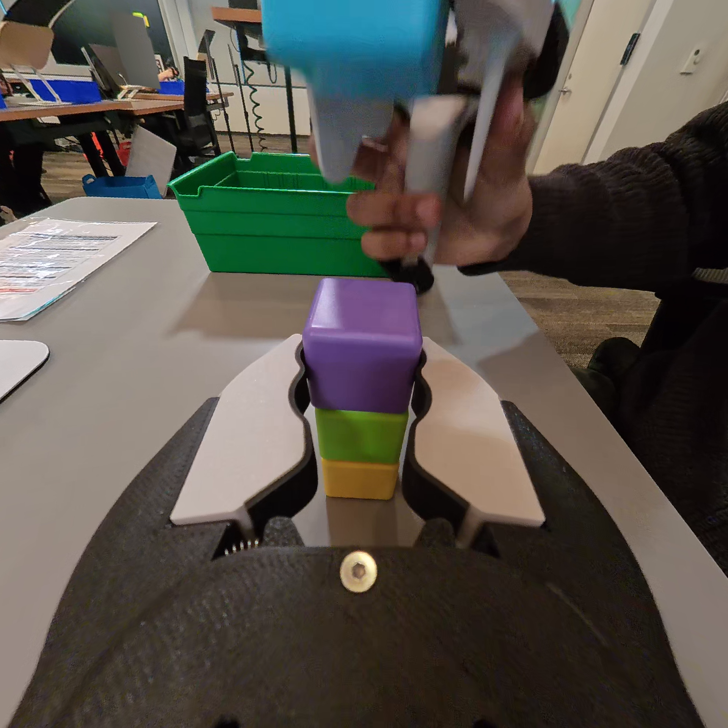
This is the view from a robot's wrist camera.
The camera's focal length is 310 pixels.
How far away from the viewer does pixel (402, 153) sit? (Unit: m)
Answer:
0.164 metres.
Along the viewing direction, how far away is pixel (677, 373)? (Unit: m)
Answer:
0.275 metres.
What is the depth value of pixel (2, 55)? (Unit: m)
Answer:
1.556 metres.
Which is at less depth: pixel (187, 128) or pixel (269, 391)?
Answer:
Pixel (269, 391).
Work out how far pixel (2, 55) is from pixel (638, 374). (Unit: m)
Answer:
2.926 metres.
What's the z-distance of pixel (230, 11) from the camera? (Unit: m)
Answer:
1.154 metres.
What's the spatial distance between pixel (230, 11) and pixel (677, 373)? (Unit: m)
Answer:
1.784 metres.
